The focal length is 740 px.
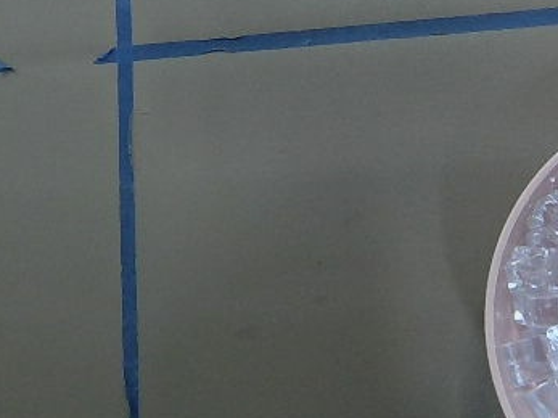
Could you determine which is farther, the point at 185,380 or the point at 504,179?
the point at 185,380

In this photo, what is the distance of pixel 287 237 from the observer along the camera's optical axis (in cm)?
43.9

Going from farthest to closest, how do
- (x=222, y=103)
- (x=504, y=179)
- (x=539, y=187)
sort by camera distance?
1. (x=222, y=103)
2. (x=504, y=179)
3. (x=539, y=187)

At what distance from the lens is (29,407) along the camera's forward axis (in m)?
0.462

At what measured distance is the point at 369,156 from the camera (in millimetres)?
432

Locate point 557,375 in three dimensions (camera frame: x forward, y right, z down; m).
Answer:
(0.361, 0.135, 0.080)

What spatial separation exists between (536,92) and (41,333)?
12.88 inches

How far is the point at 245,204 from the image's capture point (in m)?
0.443

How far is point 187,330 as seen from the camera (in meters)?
0.448

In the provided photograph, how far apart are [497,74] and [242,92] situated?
0.492 feet

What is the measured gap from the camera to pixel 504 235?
325 mm

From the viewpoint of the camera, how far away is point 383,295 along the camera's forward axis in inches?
16.87

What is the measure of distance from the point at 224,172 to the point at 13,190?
0.134 metres

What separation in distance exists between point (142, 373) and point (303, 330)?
10.0 centimetres

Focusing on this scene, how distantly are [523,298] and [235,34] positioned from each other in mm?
224

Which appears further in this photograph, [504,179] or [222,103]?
[222,103]

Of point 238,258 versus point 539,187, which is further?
point 238,258

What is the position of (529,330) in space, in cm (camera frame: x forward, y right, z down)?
(36.8, 12.4, 6.0)

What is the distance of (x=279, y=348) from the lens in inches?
17.25

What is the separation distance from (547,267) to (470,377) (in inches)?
3.40

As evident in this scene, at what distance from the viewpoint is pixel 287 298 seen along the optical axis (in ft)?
1.437

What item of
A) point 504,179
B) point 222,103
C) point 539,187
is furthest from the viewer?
point 222,103

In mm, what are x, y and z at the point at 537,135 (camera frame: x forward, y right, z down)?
(416, 147, -41)
